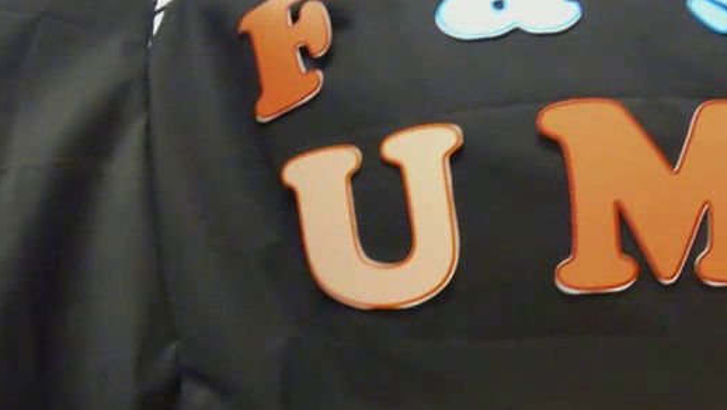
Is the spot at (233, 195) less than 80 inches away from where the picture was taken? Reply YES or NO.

YES.

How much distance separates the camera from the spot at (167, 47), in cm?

Roughly 100.5 centimetres.

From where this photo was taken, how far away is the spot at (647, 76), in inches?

Roughly 23.4 inches.

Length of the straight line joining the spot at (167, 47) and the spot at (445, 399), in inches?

Roughly 43.7 inches.

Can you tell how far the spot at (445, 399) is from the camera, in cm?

Roughly 69.6 centimetres.

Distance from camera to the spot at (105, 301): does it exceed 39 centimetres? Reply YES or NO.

YES.

